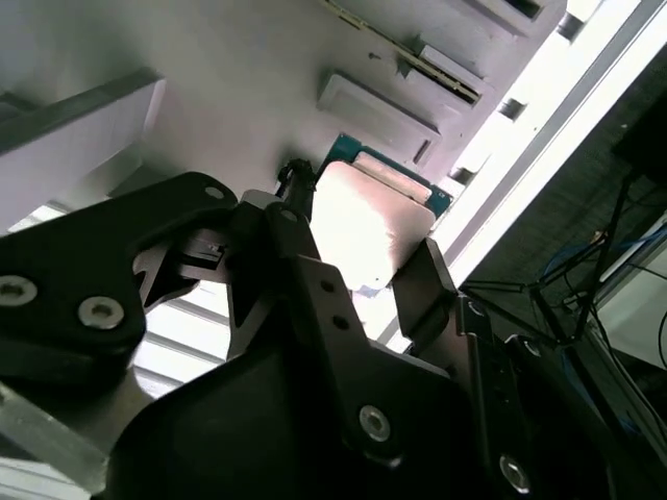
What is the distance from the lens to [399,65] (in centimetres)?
18.5

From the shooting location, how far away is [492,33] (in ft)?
0.58

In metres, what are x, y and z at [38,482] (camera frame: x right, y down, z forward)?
(-0.286, 0.229, 0.397)

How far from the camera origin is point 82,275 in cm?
6.9

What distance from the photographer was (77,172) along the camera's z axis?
15.1cm

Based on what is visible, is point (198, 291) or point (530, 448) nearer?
point (530, 448)

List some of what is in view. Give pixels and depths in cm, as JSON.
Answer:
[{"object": "grey plastic fixture tray", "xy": [241, 82], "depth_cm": 19.2}]

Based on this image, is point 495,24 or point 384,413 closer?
point 384,413

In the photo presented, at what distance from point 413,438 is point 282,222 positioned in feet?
0.20

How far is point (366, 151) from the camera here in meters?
0.14

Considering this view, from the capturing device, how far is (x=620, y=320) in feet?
3.86

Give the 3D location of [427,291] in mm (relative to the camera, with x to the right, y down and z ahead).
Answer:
(32, 15, 138)

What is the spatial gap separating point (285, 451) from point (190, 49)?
0.18 meters

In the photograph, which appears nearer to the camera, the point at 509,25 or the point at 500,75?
the point at 509,25

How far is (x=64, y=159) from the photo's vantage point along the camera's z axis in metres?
0.14

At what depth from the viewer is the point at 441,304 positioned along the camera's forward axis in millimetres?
130

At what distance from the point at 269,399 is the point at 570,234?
1320 millimetres

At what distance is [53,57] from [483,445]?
23.1 cm
